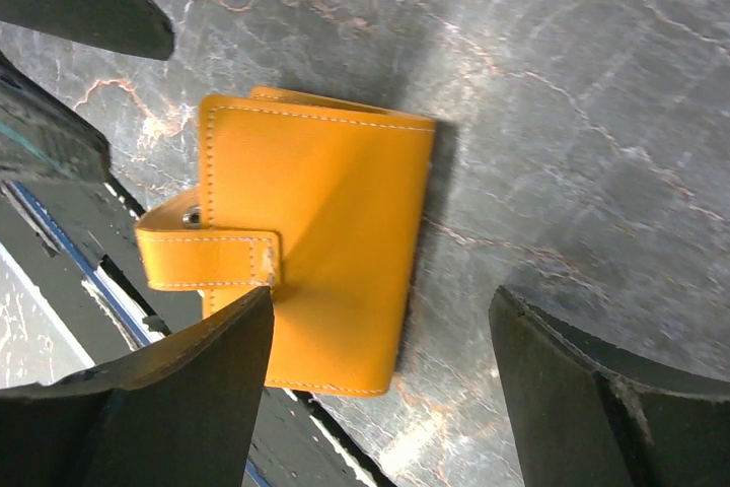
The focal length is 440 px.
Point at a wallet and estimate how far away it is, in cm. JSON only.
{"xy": [297, 218], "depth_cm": 14.4}
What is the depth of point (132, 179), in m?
0.232
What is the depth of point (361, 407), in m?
0.192
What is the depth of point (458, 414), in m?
0.170
